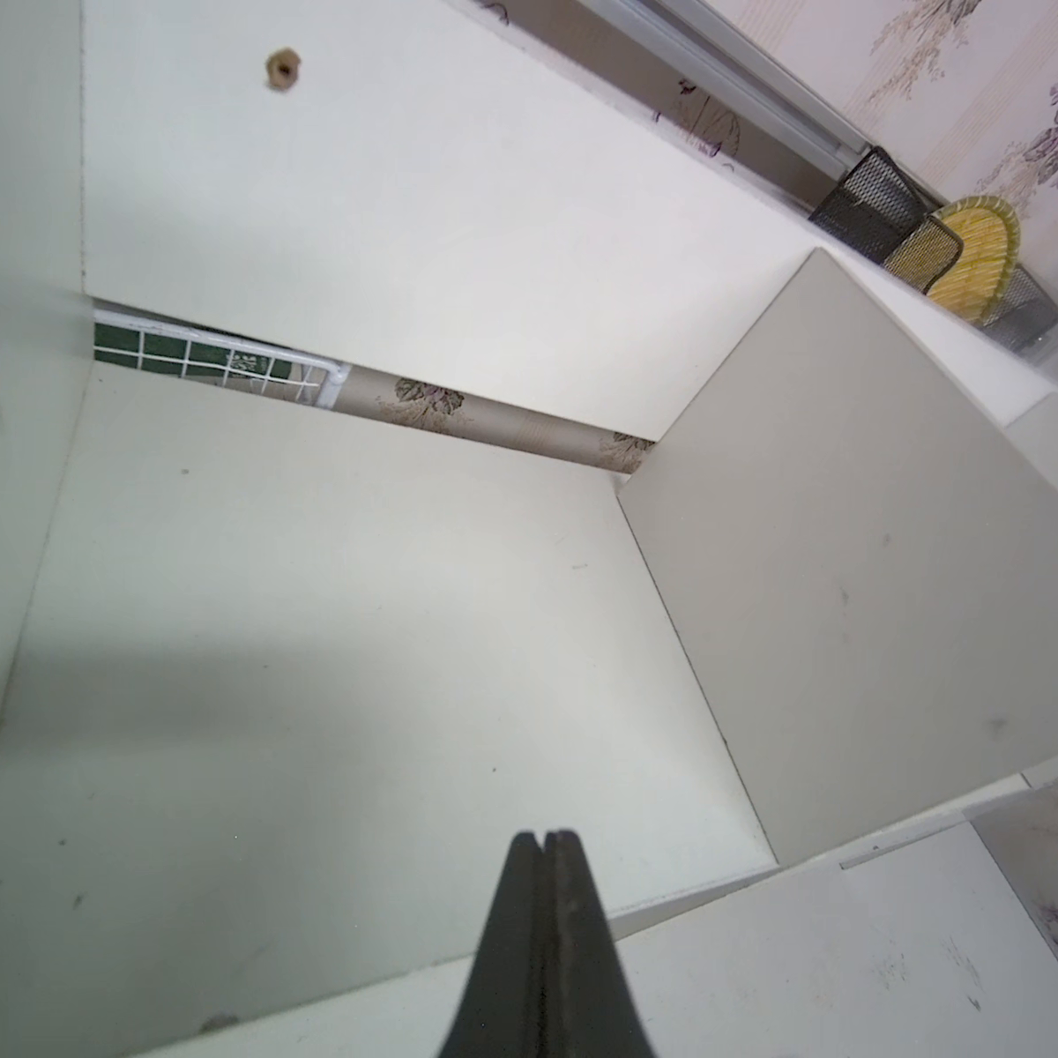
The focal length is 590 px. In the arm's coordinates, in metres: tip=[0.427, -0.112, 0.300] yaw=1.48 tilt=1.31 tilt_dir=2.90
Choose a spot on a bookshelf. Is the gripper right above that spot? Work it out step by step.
Bookshelf: at (279, 588)
Going straight down, the gripper lands at: (445, 925)
Gap right in the image: about -0.053 m
Gap up in the image: about 0.062 m
Image right, in the arm's axes = (cos(yaw), sin(yaw)) = (cos(1.48), sin(1.48)) = (0.091, 0.996)
Image up, in the arm's axes = (-sin(yaw), cos(yaw)) = (-0.996, 0.091)
Move = gap right * image right + gap up * image up = -0.053 * (0.091, 0.996) + 0.062 * (-0.996, 0.091) = (-0.067, -0.047) m
Goal = tip + move = (0.427, -0.112) + (-0.067, -0.047) = (0.360, -0.159) m
Distance to move = sqrt((-0.067)^2 + (-0.047)^2) = 0.082 m
Lined up (within 0.02 m)? 0.082 >= 0.02, so no
